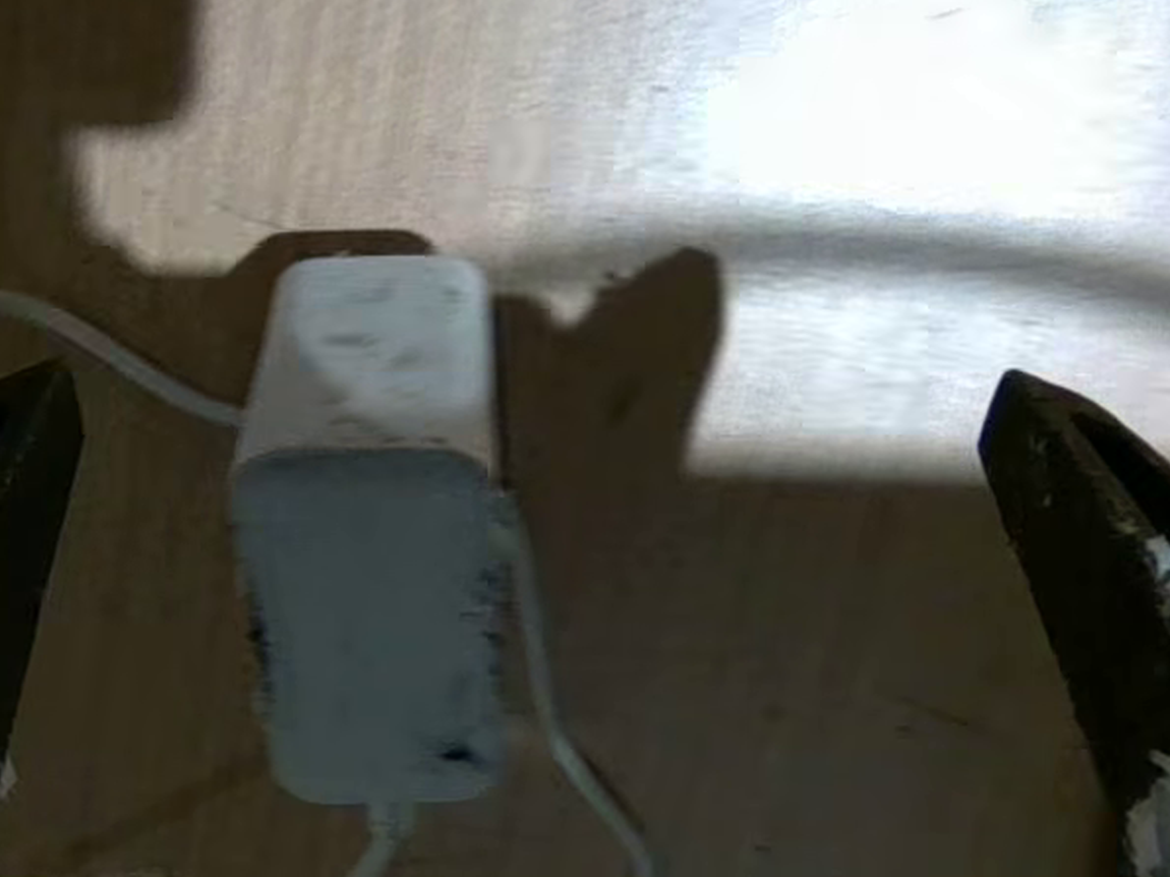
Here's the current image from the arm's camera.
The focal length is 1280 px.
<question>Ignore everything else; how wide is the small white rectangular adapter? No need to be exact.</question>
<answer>27 millimetres</answer>
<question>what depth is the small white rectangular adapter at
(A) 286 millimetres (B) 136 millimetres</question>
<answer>(B)</answer>
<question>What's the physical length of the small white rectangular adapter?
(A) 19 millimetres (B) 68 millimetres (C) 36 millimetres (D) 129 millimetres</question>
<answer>(B)</answer>
